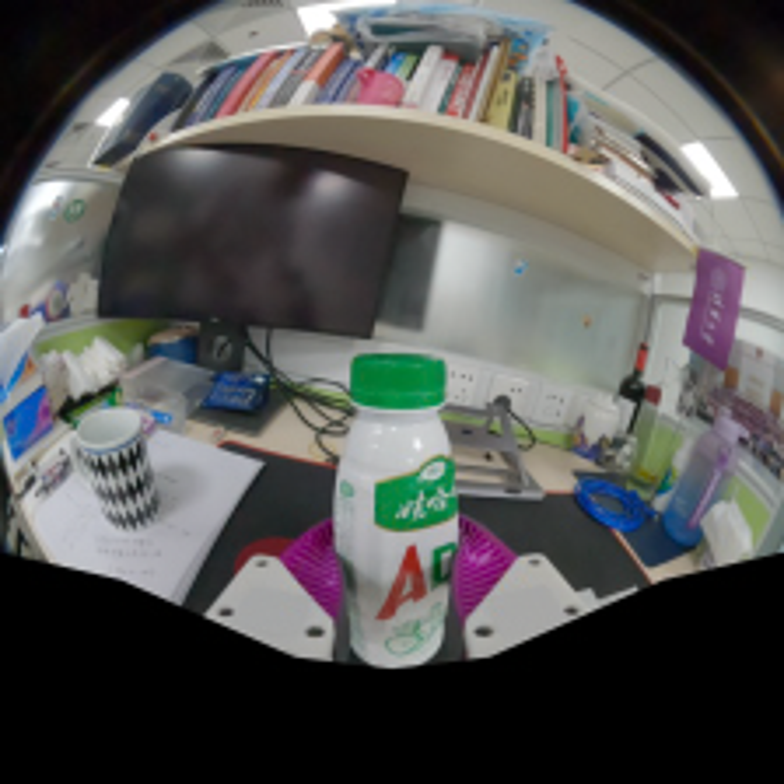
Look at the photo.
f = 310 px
dist the desk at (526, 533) to the green cap at (397, 379) ... 0.34 m.
distance from camera to the white bottle ... 0.10 m.
more distant: the desk or the green cap ... The desk.
the green cap long side ... 0.03 m.
